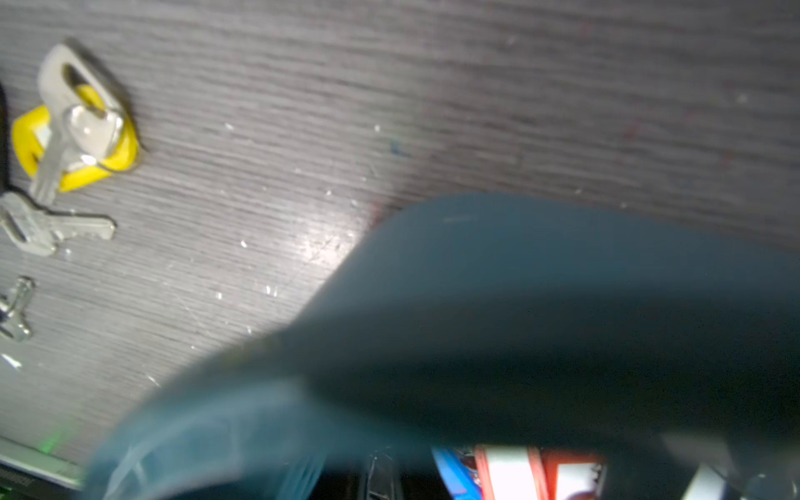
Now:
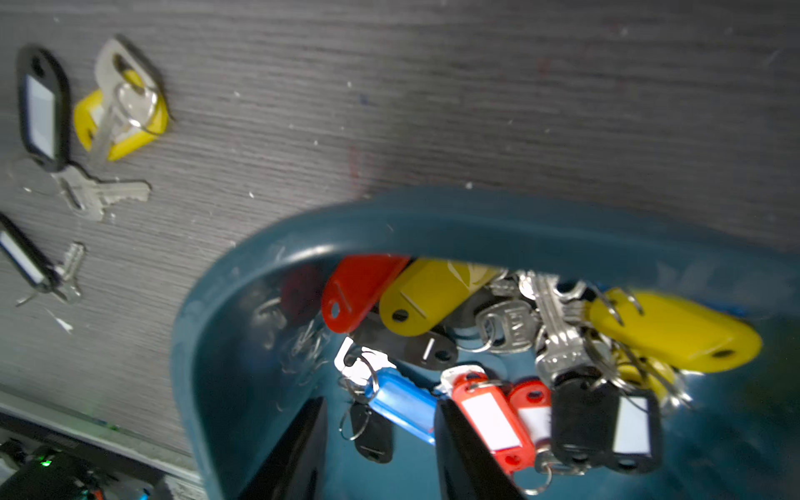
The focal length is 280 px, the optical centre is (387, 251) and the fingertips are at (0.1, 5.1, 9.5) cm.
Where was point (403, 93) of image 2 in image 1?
[446, 145]
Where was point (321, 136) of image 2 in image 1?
[336, 185]
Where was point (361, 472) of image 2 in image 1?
out of view
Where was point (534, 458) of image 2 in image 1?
out of view
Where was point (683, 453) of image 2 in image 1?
out of view
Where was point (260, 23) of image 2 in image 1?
[263, 42]
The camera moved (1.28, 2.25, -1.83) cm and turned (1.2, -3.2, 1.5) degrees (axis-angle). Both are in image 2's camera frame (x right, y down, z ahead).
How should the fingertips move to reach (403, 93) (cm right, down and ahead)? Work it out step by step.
In image 1: (446, 145)
Lens distortion: small
Without the rotation = (446, 145) rotated by (-1.2, 3.2, -1.5) degrees = (459, 149)
Parallax in x = 459 - 403 = 56 px
Pixels from centre = 459 - 387 = 72 px
Depth = (focal length · move right - pixels from centre · move ahead) / parallax = (280 · 1.28 - 72 · (-1.83)) / 56 = (358.4 - (-131.76)) / 56 = 490.16 / 56 = 8.8 cm
Right of the camera ≈ 0.5 cm
Down from the camera ≈ -4.6 cm
From the fingertips = (right, down, depth) - fingertips = (0.5, -4.6, 8.8) - (0.1, 5.1, 9.5) = (0.4, -9.7, -0.7) cm
Between the fingers? no
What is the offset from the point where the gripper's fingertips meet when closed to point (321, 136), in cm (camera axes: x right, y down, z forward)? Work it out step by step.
In image 1: (336, 185)
Lens distortion: small
Without the rotation = (336, 185) rotated by (-1.2, 3.2, -1.5) degrees = (351, 193)
Parallax in y = 193 - 136 = 57 px
Pixels from centre = 193 - 251 = -58 px
Depth = (focal length · move down - pixels from centre · move ahead) / parallax = (280 · 2.25 - (-58) · (-1.83)) / 57 = (630 - 106.14) / 57 = 523.86 / 57 = 9.2 cm
Right of the camera ≈ -2.2 cm
Down from the camera ≈ -3.5 cm
From the fingertips = (right, down, depth) - fingertips = (-2.2, -3.5, 9.2) - (0.1, 5.1, 9.5) = (-2.3, -8.6, -0.3) cm
Between the fingers? no
